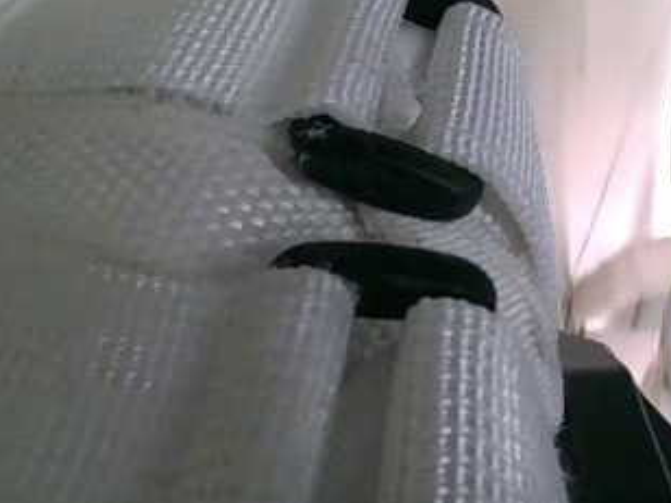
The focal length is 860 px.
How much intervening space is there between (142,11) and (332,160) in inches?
0.91

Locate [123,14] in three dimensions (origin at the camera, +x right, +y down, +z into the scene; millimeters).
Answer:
(-18, -21, 76)

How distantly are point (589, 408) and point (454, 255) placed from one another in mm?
19

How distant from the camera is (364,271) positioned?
0.204 feet

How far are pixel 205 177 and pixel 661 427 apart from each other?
0.136ft

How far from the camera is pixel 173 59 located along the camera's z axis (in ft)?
0.230

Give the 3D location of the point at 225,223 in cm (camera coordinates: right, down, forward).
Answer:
(-0.8, -0.2, 6.4)

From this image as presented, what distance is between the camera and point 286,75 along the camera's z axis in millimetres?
72

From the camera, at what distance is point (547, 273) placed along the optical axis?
0.077 m

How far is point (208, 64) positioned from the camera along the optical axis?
2.78 inches

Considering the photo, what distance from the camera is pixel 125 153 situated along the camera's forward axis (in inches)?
2.60

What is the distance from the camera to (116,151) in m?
0.066

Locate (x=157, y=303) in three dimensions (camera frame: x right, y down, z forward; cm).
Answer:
(-1.3, 0.4, 6.1)

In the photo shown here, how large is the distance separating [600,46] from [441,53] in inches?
11.44

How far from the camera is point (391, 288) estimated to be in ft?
0.202

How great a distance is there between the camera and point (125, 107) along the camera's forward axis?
0.068 metres
